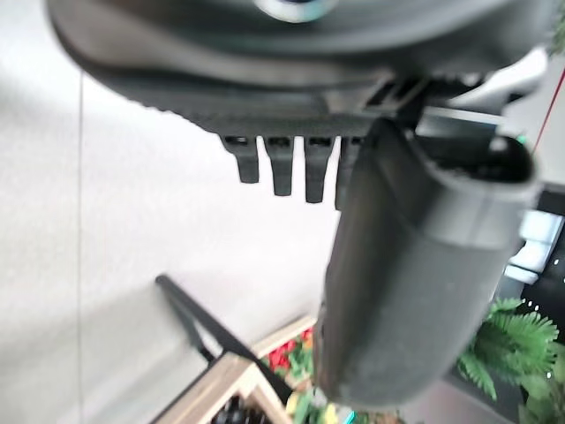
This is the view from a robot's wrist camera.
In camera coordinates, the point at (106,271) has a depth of 56.7 centimetres.
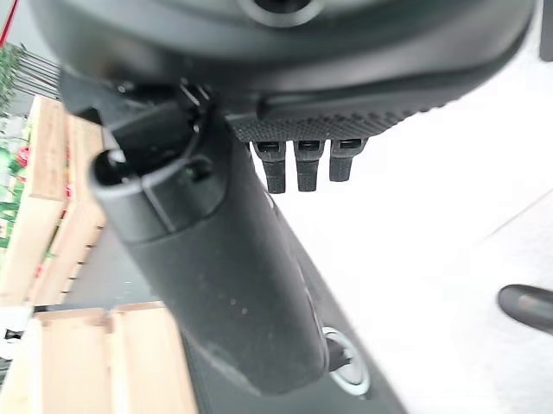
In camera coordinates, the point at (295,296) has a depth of 8.3 centimetres.
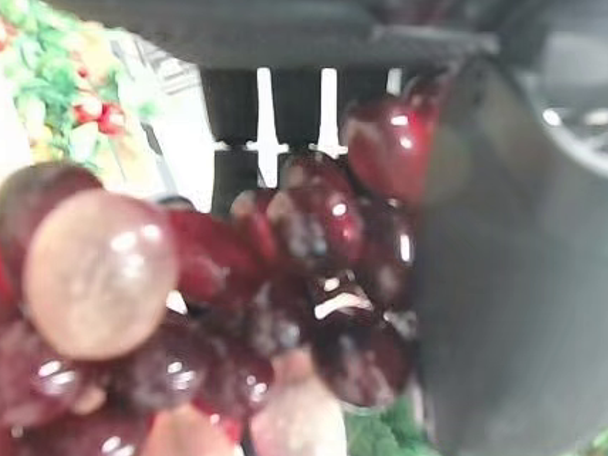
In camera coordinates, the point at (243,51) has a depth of 7.1 centimetres.
